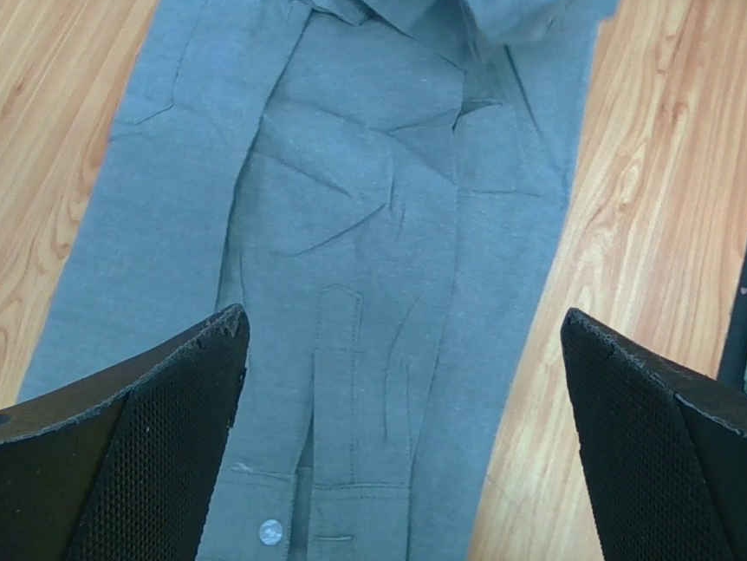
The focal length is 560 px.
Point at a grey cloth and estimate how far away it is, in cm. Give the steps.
Position in the image: (334, 186)
Endpoints: (105, 158), (541, 285)
Span in the image = √((541 - 105)² + (285 - 158)²) = 454 px
Actual span ≈ 26.3 cm
Depth = focal length · actual span / span in the image = 560 · 26.3 / 454 = 32.4 cm
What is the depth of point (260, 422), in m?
0.30
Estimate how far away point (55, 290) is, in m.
0.31
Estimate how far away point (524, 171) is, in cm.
33.1
